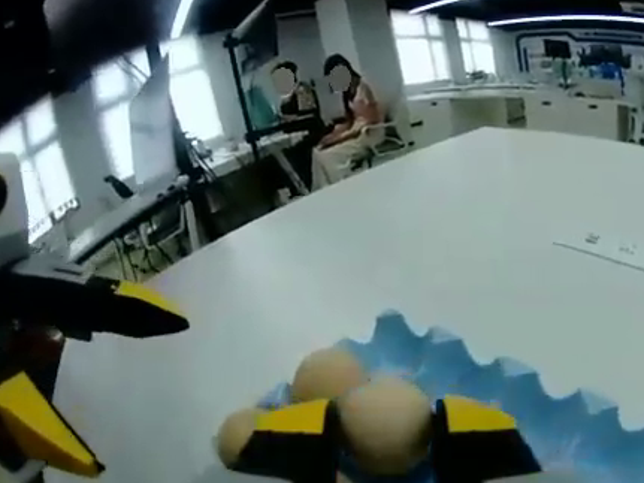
From the lens, the blue tray located at (x=576, y=446) is about 8.1 centimetres away.
The blue tray located at (x=576, y=446) and the spot at (x=372, y=82) sit about 419.1 centimetres from each other.
The 3D distance between the spot at (x=620, y=235) and the spot at (x=193, y=325) comes to 47.3 centimetres.
